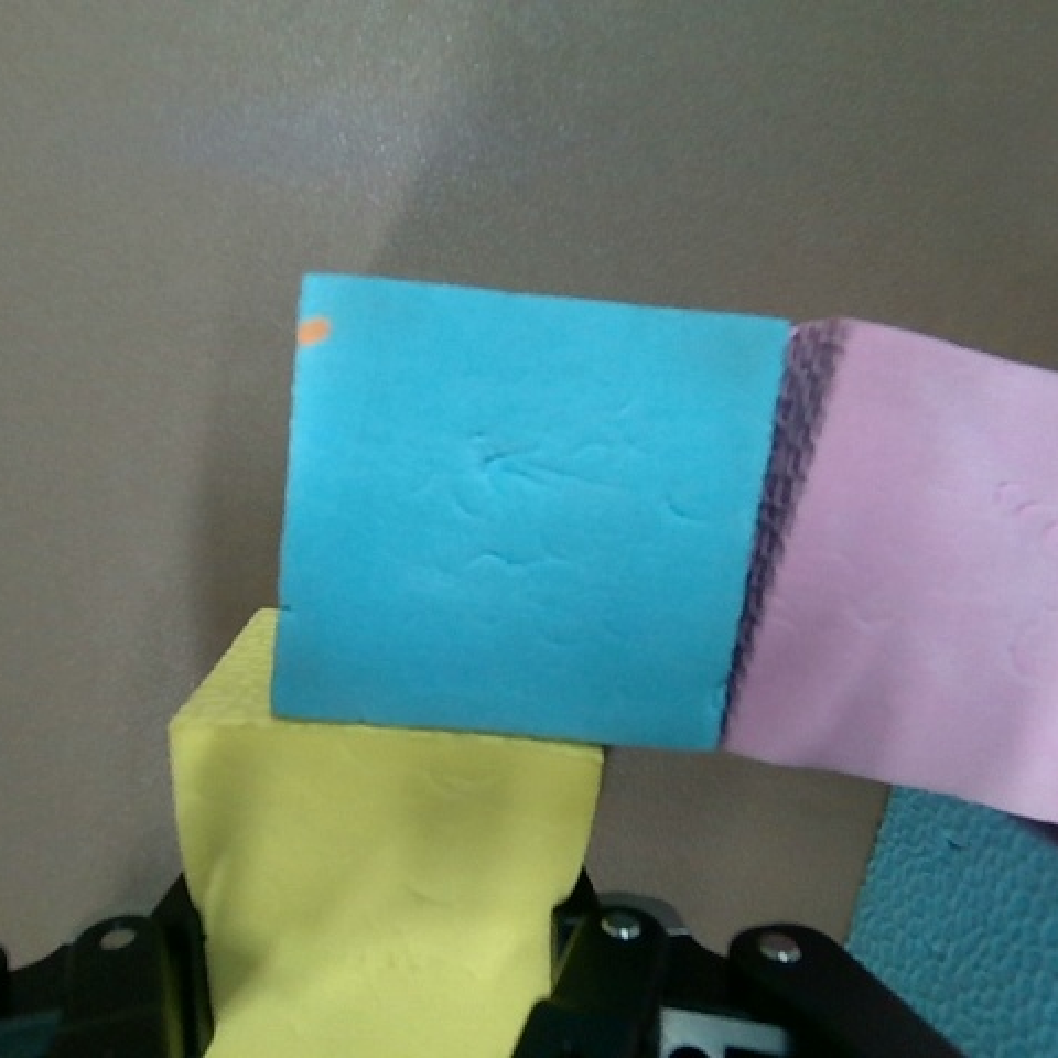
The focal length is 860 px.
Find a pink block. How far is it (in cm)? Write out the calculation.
Pixel: (951, 644)
Opposite edges: (934, 789), (1026, 367)
Span in the image = √((1026 - 934)² + (789 - 367)²) = 432 px
Real span ≈ 5.6 cm
Depth = focal length · real span / span in the image = 860 · 5.6 / 432 = 11.1 cm
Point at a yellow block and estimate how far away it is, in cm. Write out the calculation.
Pixel: (378, 871)
Opposite edges: (179, 834), (587, 834)
Span in the image = 587 - 179 = 408 px
Real span ≈ 5.5 cm
Depth = focal length · real span / span in the image = 860 · 5.5 / 408 = 11.6 cm
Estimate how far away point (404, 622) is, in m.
0.108
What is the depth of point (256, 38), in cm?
15.4
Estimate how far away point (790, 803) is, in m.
0.183
